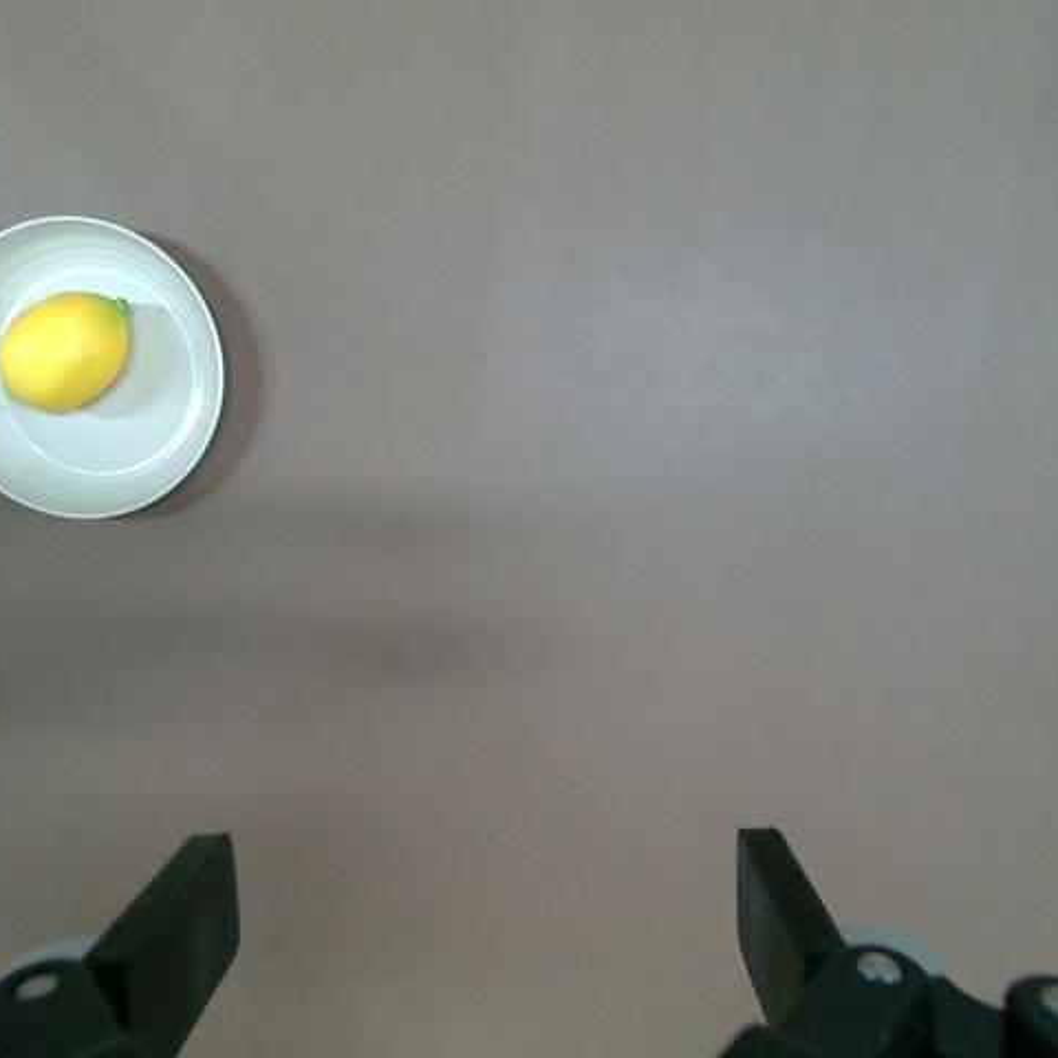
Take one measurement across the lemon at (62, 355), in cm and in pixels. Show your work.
Real size: about 7.5 cm
Edges: (62, 294), (62, 411)
Size in the image = 411 - 294 = 117 px
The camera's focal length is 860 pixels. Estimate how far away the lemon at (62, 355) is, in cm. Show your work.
Depth = focal length * real size / size in the image = 860 * 7.5 / 117 = 55.1 cm
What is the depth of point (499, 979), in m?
0.636
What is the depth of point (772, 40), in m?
0.539
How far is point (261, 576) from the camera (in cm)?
59.9
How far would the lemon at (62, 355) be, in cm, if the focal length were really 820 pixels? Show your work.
Depth = focal length * real size / size in the image = 820 * 7.5 / 117 = 52.6 cm
